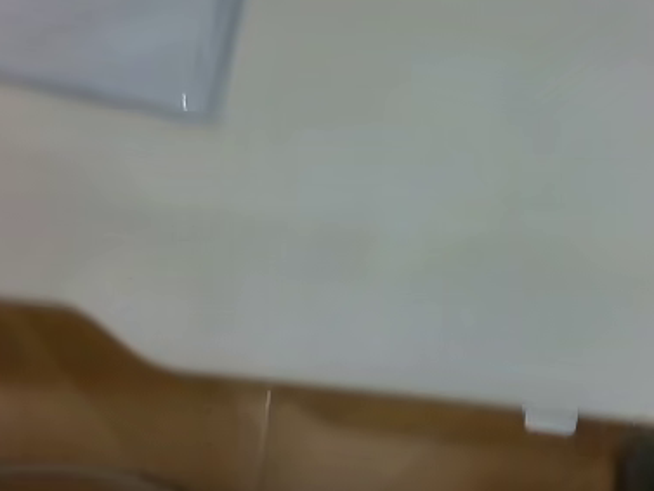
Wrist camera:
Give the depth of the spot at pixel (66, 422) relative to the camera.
approximately 1268 mm
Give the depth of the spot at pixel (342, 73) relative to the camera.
approximately 490 mm
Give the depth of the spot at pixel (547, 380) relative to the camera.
approximately 462 mm
